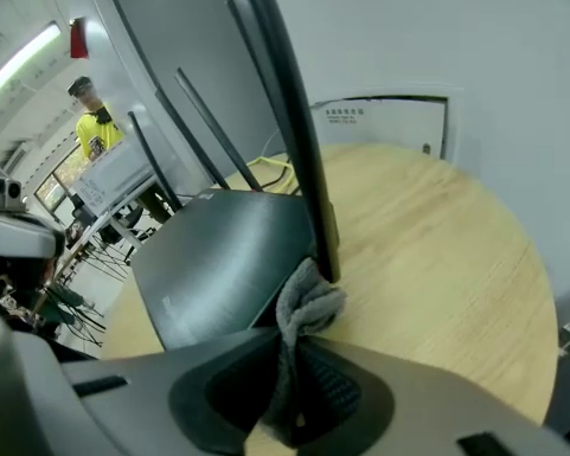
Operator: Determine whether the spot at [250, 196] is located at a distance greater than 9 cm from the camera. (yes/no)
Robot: Yes.
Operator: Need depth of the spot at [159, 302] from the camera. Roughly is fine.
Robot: About 14 cm.
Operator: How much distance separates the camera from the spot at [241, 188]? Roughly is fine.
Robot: The camera is 35 cm from the spot at [241, 188].
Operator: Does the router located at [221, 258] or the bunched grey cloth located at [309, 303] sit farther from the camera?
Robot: Looks like the router.
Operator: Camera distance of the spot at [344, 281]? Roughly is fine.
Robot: I'd estimate 14 cm.
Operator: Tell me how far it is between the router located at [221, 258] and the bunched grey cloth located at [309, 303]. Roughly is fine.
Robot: Close to 9 cm.
